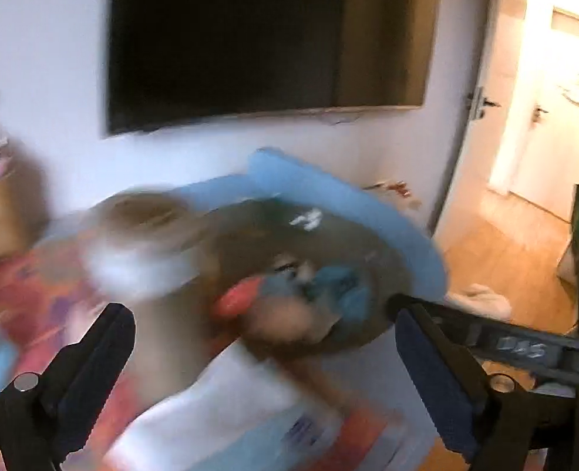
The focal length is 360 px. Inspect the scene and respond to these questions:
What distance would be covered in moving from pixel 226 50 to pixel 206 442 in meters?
0.50

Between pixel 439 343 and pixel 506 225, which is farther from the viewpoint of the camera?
pixel 506 225

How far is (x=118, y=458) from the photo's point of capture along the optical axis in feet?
0.65

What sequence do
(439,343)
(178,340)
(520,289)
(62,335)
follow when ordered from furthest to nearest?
(520,289), (62,335), (178,340), (439,343)

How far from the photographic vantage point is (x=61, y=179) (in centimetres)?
48.1

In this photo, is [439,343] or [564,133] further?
[564,133]

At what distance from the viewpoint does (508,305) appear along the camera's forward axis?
64.95 inches

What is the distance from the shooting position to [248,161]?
0.77m

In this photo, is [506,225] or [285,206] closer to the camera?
[285,206]

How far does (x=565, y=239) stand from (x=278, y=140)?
3251mm

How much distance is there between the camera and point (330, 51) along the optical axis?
64.4cm

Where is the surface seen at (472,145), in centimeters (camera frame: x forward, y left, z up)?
(163.8, -94.3, 43.7)

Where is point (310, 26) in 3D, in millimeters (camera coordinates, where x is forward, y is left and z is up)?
(577, -45, 376)

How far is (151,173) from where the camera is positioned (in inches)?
23.77

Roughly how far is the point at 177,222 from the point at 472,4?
174.1 centimetres

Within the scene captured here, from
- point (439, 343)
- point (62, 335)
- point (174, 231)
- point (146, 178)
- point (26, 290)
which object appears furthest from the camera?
point (146, 178)

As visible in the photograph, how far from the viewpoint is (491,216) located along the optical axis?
282.1cm

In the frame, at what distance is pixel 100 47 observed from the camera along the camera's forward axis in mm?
423

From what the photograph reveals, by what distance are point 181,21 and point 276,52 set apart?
7.50 inches

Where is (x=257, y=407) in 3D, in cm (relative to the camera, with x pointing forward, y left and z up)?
(24.6, 2.2, -12.7)

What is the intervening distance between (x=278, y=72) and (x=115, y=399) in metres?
0.54

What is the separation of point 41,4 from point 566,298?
284.7 centimetres

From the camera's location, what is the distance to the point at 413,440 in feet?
0.96
